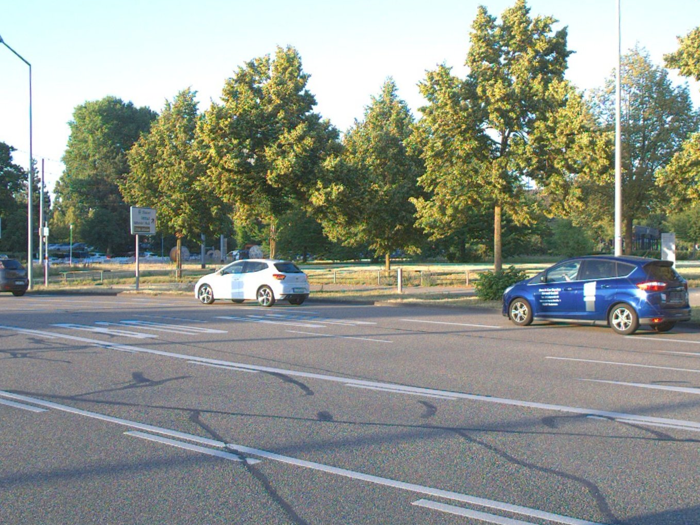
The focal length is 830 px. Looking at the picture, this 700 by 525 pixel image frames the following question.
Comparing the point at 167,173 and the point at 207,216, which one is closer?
the point at 167,173

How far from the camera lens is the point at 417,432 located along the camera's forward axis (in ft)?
24.0

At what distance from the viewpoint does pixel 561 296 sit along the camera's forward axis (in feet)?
61.5

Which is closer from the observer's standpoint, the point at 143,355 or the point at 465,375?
the point at 465,375

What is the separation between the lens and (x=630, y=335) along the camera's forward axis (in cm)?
1711

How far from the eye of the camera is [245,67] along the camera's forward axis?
111 ft

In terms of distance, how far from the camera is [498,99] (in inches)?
971

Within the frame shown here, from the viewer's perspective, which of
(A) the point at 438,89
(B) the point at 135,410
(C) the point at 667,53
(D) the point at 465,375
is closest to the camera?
(B) the point at 135,410

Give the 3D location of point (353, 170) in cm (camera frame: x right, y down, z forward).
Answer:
(15, -352, 3329)

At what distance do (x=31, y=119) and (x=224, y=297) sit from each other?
51.3ft

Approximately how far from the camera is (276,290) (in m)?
25.9

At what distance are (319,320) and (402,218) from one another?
1839cm

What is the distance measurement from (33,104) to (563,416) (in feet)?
110

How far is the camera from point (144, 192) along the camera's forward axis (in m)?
44.6

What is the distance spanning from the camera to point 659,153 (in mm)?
33778

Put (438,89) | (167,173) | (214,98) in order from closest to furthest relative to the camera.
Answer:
1. (438,89)
2. (214,98)
3. (167,173)

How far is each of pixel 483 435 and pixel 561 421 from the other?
1.14m

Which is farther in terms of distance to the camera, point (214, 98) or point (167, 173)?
point (167, 173)

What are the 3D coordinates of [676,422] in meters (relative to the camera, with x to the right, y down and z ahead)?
(3.11, 1.45, 8.02)

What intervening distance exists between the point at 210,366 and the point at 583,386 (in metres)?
4.93

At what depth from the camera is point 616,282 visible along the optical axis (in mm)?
17804

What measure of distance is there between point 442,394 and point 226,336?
7.17 m

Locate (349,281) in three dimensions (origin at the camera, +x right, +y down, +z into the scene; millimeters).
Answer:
(-22, 870, 39270)
